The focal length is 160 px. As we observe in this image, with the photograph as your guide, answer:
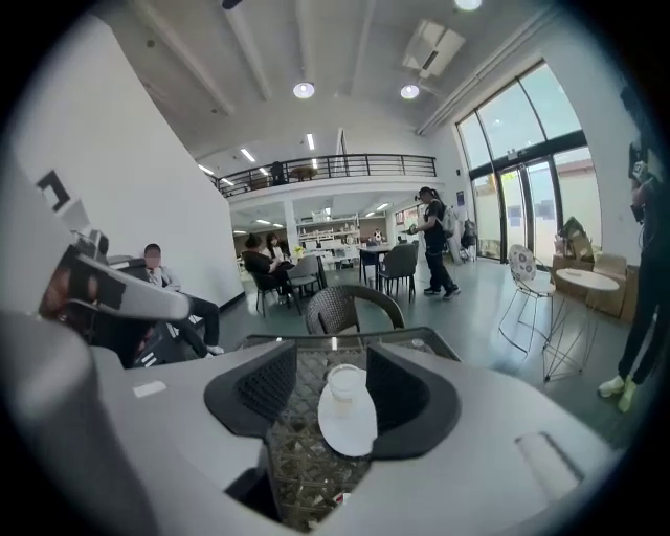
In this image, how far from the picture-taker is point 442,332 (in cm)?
122.2

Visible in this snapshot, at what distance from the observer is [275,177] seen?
4.097m

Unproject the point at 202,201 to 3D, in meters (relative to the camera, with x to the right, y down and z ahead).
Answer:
(-2.022, -1.018, 1.921)

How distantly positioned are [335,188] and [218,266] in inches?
134.31

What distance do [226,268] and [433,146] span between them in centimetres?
694.3

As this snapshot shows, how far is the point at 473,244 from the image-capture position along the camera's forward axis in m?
3.268

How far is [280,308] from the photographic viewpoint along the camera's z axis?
2.193 meters

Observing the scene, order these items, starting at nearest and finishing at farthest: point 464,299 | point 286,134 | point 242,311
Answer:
point 464,299, point 242,311, point 286,134

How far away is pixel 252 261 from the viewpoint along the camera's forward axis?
182.2 cm

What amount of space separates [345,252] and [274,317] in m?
3.091

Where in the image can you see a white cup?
(345, 383)

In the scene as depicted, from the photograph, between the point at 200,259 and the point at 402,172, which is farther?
the point at 402,172

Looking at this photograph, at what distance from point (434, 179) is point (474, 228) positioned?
2058mm

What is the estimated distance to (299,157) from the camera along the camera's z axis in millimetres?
5753

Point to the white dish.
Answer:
(350, 431)

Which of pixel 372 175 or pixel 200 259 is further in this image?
pixel 372 175

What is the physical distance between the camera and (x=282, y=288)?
2339mm

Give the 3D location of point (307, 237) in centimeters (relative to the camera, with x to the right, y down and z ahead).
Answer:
(-73.3, -85.4, 440.0)

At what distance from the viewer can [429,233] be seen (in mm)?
1857
